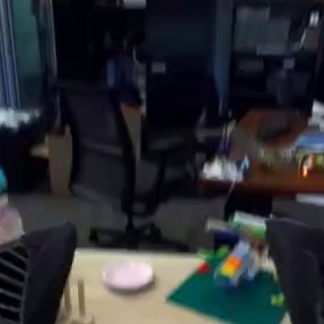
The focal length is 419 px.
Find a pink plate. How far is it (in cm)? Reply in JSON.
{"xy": [129, 276], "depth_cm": 65.7}
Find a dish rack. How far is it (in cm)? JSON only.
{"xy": [78, 309], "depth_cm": 58.6}
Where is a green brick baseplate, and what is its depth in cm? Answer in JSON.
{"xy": [238, 295], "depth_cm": 62.1}
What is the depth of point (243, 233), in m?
0.606
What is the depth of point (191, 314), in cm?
58.3
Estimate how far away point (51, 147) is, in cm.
328.5
